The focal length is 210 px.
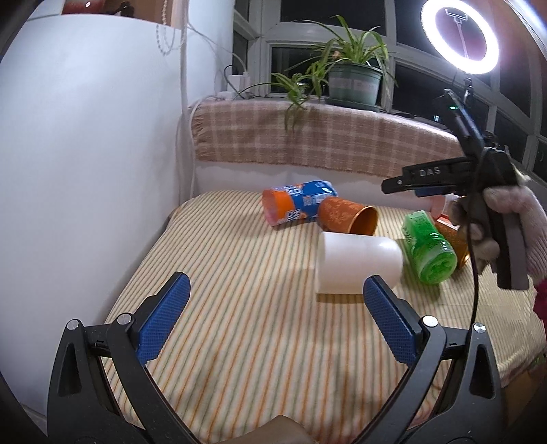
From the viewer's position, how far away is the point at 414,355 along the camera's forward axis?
51 millimetres

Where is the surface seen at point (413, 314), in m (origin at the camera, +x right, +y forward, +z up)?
(0.058, 0.066, -0.040)

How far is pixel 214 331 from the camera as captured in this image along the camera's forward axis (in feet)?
0.631

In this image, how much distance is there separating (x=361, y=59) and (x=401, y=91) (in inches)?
30.16

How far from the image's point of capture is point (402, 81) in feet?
2.665

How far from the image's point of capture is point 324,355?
17.0 cm

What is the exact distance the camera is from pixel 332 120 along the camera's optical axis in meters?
0.365

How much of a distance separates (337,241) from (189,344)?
0.190m

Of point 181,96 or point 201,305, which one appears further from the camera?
point 181,96

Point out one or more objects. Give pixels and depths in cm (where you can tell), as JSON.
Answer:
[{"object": "striped table", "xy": [239, 324], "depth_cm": 20.1}, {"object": "white wall", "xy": [85, 153]}, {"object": "plaid-covered ledge", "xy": [325, 136], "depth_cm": 38.5}, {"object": "white cup", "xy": [357, 263], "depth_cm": 20.1}, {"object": "green cup", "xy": [427, 252], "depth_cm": 22.4}]

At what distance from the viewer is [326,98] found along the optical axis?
463 mm

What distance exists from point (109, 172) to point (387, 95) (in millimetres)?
1212

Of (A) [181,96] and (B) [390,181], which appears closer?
(B) [390,181]

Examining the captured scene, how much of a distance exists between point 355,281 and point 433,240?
0.141 meters

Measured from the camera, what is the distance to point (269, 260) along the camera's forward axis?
286 millimetres

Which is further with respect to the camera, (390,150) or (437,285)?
(390,150)

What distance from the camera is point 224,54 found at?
0.487 meters

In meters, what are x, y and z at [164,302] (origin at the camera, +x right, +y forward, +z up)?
(-0.048, 0.078, -0.038)
